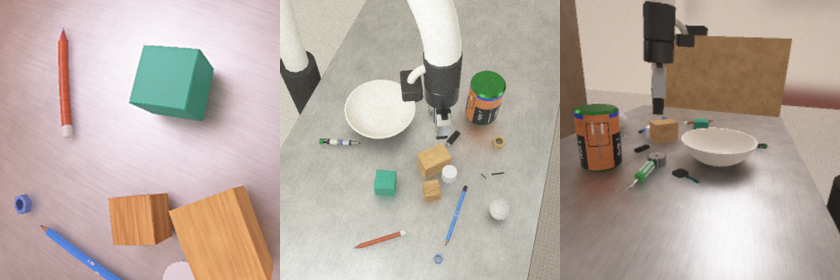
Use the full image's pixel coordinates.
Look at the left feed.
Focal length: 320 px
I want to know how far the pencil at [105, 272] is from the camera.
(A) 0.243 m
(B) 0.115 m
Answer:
(A) 0.243 m
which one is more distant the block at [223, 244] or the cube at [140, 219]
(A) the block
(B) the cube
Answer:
(B) the cube
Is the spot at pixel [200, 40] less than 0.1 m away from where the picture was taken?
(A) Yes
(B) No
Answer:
(B) No
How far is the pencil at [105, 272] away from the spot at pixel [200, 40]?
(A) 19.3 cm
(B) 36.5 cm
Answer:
(A) 19.3 cm
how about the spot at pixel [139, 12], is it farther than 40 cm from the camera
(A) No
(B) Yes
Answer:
(A) No
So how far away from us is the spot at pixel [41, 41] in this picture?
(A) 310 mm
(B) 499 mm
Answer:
(A) 310 mm
